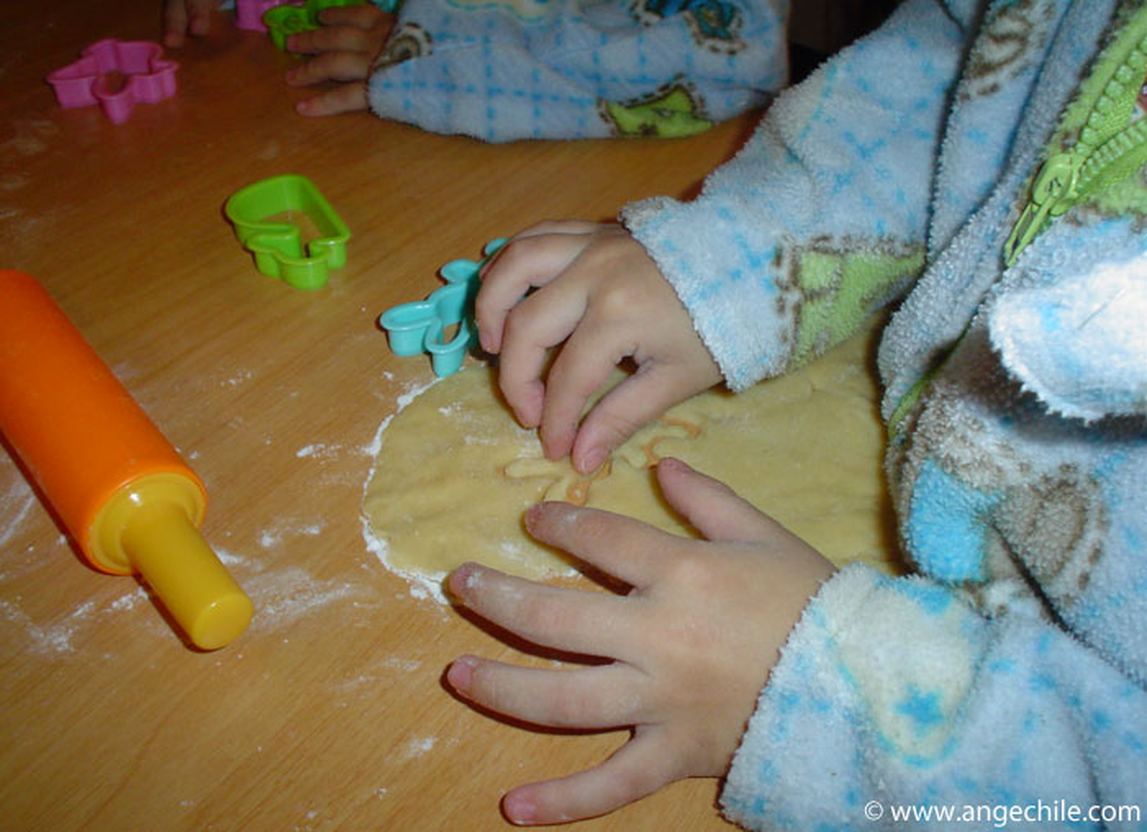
Q: distance between the rolled dough located at <718, 434> and the turquoise cookie cutter located at <441, 316>? (Unit: centimetres) Reply in plain English. -> About 12.1 cm.
What's the real length of the pink cookie cutter located at <126, 64>, longest dimension? (Unit: centimetres) Reply in plain English. -> Roughly 6.4 cm at its longest.
What is the longest dimension of the turquoise cookie cutter located at <441, 316>? (Unit: centimetres) Reply in plain English. -> 5.9 cm or so.
quick check: the green cookie cutter located at <287, 235> or the pink cookie cutter located at <126, 64> closer to cam? Reply in plain English. -> The green cookie cutter, I think.
The green cookie cutter located at <287, 235> width? (Unit: centimetres) Reply in plain English. -> Probably around 5.4 cm.
